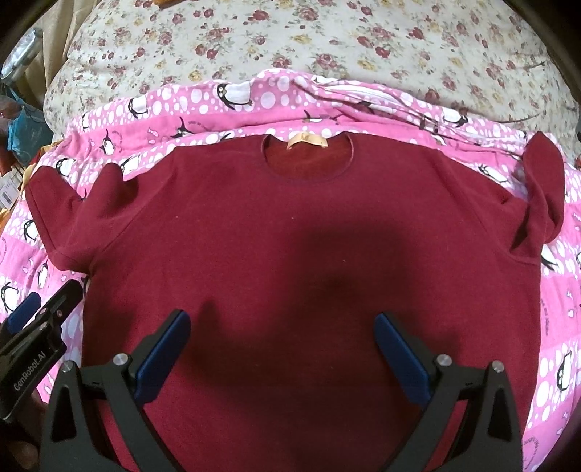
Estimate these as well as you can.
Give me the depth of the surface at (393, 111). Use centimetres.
22.2 centimetres
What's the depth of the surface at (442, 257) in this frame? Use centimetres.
12.5 centimetres
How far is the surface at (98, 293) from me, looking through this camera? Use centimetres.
13.5 centimetres
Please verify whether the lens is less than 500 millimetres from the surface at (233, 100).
yep
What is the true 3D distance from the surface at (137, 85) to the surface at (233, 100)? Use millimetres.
245 millimetres
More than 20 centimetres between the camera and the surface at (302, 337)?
nope
